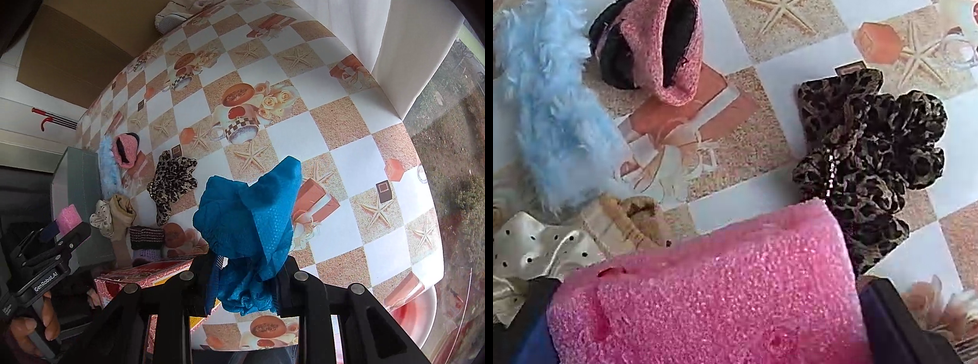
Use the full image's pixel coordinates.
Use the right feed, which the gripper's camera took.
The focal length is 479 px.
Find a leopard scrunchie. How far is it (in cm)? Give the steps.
Location: (874, 147)
Endpoints: (865, 273), (873, 66)
Span in the image = √((873 - 865)² + (273 - 66)²) = 207 px
Actual span ≈ 10.6 cm
Depth = focal length · actual span / span in the image = 479 · 10.6 / 207 = 24.5 cm
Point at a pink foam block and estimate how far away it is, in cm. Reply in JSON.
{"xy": [718, 334], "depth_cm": 9.6}
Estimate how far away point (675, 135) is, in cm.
27.5
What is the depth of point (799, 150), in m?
0.27
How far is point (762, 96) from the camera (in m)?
0.28
